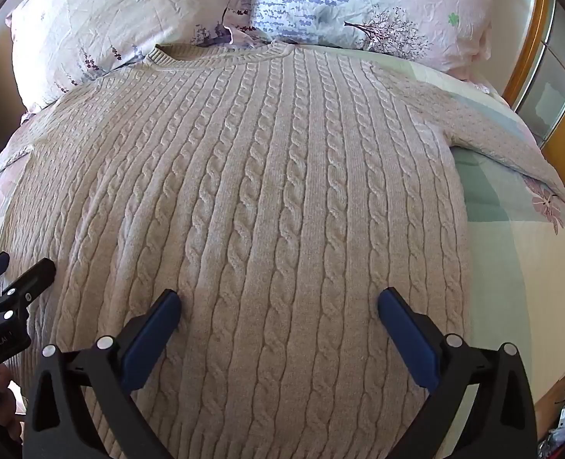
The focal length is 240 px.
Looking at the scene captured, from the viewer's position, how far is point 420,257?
11.1cm

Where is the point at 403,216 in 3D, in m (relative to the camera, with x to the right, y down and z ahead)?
(0.067, -0.007, 0.120)

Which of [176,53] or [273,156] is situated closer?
[273,156]

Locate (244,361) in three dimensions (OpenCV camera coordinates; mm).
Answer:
(-16, 55, 86)

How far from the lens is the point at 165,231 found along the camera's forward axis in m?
0.111

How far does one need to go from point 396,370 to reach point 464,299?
5.7cm

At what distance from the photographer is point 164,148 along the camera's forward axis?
5.37 inches

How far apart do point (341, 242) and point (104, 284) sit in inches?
4.89

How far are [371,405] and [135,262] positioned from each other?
12.9 centimetres

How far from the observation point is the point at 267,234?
113 millimetres

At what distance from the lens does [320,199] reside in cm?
12.4

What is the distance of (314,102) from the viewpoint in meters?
0.164

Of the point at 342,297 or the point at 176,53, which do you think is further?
the point at 176,53

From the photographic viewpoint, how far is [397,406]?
0.249ft

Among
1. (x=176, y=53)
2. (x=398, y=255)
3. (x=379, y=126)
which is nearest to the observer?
(x=398, y=255)

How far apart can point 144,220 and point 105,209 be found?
3.3cm

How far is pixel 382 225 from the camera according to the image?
118 mm
